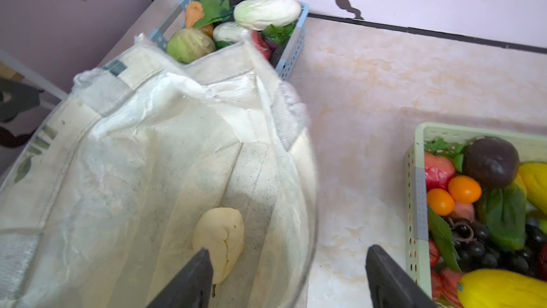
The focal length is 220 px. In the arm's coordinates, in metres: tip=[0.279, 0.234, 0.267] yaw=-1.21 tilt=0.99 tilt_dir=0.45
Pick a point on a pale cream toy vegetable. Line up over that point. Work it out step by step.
Pale cream toy vegetable: at (219, 228)
Where the gripper would land: (309, 263)
Error right in the picture ≈ -0.116 m
Error up in the picture ≈ 0.039 m
Picture right, in the arm's axes = (cos(yaw), sin(yaw)) = (cos(-1.21), sin(-1.21)) = (0.353, -0.936)
Picture up, in the arm's axes = (-sin(yaw), cos(yaw)) = (0.936, 0.353)
Move = error right × picture right + error up × picture up = -0.116 × (0.353, -0.936) + 0.039 × (0.936, 0.353) = (-0.004, 0.122) m
New position = tip + move = (0.279, 0.234) + (-0.004, 0.122) = (0.275, 0.356) m
Length of the move = √((-0.004)² + 0.122²) = 0.122 m
Lined up already (within 0.02 m)? 0.122 ≥ 0.02, so no
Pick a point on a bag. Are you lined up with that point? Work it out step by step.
Bag: at (166, 140)
Where the gripper would land: (309, 263)
Error right in the picture ≈ -0.177 m
Error up in the picture ≈ 0.135 m
Picture right, in the arm's axes = (cos(yaw), sin(yaw)) = (cos(-1.21), sin(-1.21)) = (0.353, -0.936)
Picture up, in the arm's axes = (-sin(yaw), cos(yaw)) = (0.936, 0.353)
Move = error right × picture right + error up × picture up = -0.177 × (0.353, -0.936) + 0.135 × (0.936, 0.353) = (0.064, 0.213) m
New position = tip + move = (0.279, 0.234) + (0.064, 0.213) = (0.343, 0.447) m
Length of the move = √(0.064² + 0.213²) = 0.222 m
Lined up (within 0.02 m)? 0.222 ≥ 0.02, so no
